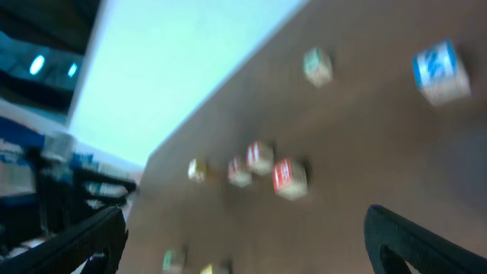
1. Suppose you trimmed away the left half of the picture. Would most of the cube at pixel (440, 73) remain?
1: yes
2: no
1
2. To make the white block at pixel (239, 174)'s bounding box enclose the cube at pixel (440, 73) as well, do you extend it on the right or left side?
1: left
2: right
2
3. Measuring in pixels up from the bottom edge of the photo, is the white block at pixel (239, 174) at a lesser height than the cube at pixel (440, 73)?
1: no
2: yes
2
